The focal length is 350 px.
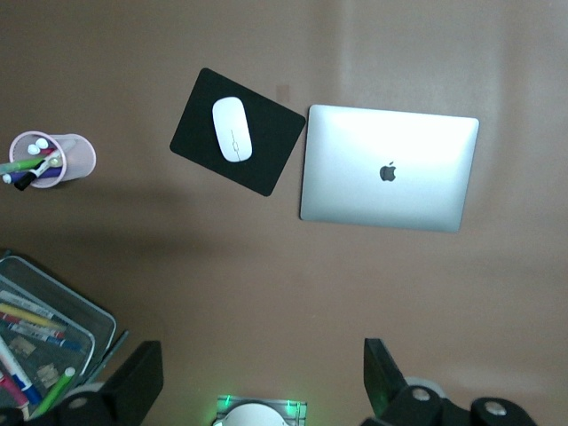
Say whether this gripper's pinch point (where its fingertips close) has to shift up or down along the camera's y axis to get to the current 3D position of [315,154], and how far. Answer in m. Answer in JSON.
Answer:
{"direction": "up", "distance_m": 0.175}

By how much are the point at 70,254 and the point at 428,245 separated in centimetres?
71.0

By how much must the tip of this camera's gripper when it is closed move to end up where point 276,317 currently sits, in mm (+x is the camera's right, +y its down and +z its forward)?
(-11, 144, 541)

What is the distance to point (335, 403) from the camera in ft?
2.453

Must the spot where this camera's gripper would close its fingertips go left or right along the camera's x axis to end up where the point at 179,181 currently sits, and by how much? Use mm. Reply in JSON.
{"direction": "left", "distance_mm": 192}

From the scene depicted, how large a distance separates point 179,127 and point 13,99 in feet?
1.005

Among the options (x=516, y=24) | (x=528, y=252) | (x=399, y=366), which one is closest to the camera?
(x=516, y=24)

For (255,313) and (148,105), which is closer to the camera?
(148,105)

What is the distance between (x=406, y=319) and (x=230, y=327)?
0.361 metres

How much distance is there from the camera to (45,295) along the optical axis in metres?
0.659

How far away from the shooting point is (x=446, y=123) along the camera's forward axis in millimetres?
608

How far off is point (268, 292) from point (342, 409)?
0.319 metres

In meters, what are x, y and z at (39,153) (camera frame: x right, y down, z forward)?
(-0.409, -0.104, 0.564)

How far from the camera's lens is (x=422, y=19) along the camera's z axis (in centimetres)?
57.8

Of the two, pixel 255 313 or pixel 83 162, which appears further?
pixel 255 313

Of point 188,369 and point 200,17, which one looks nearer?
point 200,17

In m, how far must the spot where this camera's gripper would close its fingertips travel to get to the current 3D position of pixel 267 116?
0.515

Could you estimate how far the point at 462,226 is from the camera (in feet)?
2.145

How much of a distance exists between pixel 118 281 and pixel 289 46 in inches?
22.09

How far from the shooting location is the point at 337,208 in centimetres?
64.7

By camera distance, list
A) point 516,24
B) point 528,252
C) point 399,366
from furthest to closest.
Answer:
point 399,366
point 528,252
point 516,24

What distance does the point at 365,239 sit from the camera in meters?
0.664

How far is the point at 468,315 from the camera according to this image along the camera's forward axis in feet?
2.277

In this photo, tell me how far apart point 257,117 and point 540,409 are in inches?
33.58

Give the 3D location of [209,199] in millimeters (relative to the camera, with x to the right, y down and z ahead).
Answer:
(-148, -33, 656)

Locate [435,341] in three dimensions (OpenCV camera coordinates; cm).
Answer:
(30.8, 25.8, 70.8)

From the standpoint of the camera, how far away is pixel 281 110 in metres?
0.615
